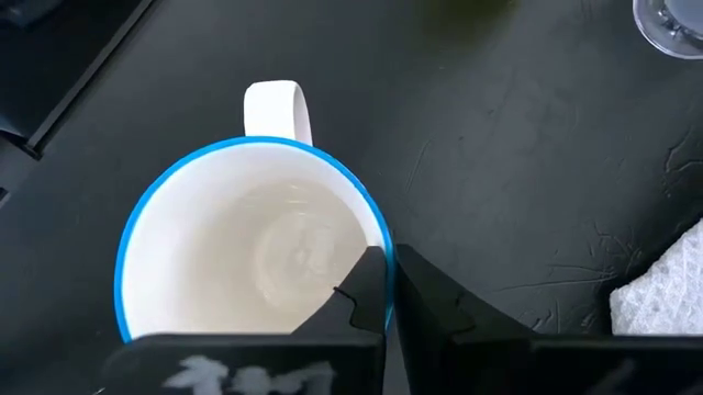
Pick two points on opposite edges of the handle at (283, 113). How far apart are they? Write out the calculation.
Actual size ≈ 2.5 cm
Opposite edges: (244, 113), (308, 113)
Size in pixels = 308 − 244 = 64 px
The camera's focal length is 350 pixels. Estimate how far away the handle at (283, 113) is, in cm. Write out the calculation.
Depth = focal length × actual size ÷ size in pixels = 350 × 2.5 ÷ 64 = 13.7 cm
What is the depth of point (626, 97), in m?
0.212
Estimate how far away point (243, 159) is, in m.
0.112
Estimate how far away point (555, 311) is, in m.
0.197
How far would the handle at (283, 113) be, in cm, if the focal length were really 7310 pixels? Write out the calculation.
Depth = focal length × actual size ÷ size in pixels = 7310 × 2.5 ÷ 64 = 285.5 cm
